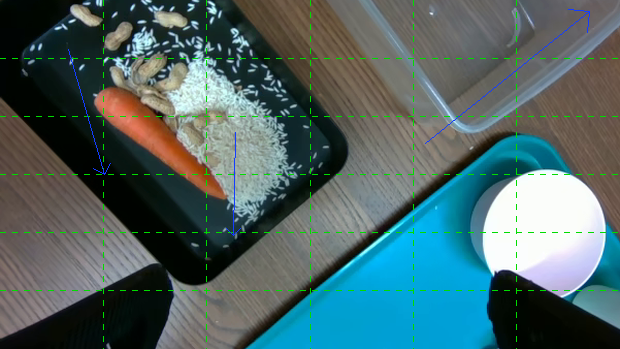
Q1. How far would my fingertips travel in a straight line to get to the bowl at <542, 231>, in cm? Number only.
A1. 32.0

